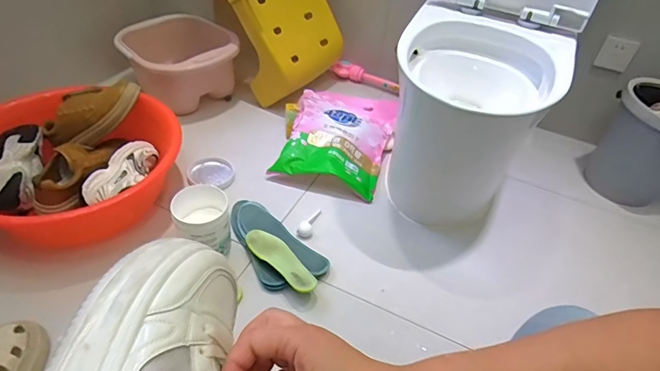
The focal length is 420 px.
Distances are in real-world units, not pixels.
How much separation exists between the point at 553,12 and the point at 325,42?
28.91 inches

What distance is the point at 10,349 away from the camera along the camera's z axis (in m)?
0.687

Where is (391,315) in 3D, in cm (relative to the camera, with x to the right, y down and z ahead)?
(12.9, 27.2, 86.9)

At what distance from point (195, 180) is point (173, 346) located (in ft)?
2.977

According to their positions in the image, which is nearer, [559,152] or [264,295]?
[264,295]

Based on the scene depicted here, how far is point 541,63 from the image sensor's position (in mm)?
976

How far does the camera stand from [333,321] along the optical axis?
0.863 meters

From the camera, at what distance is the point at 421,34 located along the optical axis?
1.044m

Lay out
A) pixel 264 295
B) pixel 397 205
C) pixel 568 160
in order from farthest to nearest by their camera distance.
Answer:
1. pixel 568 160
2. pixel 397 205
3. pixel 264 295

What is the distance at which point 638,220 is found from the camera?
3.810ft

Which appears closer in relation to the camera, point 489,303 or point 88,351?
point 88,351

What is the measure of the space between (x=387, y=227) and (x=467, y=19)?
0.555m

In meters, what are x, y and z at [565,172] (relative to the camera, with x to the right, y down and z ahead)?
(0.723, -0.041, 1.275)

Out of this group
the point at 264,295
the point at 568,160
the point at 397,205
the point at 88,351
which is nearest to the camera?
the point at 88,351

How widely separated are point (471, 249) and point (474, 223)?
0.291 feet

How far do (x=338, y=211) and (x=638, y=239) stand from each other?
82.9 centimetres

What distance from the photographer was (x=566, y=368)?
26.6cm

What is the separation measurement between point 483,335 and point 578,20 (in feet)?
2.470

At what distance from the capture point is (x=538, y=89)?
3.261 ft

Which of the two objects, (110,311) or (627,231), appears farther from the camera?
(627,231)

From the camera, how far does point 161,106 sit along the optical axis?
107.5cm

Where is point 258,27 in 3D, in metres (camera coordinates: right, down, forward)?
(-0.214, -0.472, 1.241)

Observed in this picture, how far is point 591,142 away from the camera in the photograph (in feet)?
4.678
